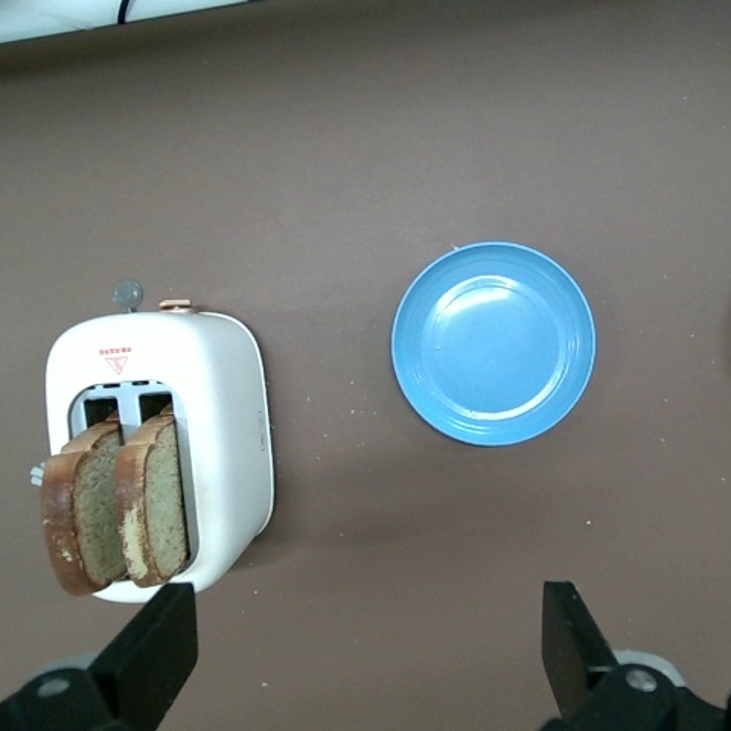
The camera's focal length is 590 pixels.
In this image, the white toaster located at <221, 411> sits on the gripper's left.
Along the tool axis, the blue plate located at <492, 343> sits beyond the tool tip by 17.1 in.
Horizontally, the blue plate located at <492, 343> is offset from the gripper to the right.
